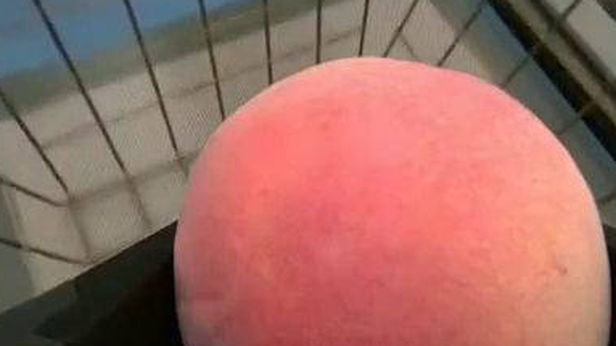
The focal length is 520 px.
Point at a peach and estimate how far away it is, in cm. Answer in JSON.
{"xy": [390, 242], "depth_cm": 6.9}
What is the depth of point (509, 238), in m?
0.069
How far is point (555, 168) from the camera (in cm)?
7.7
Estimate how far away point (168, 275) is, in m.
0.083
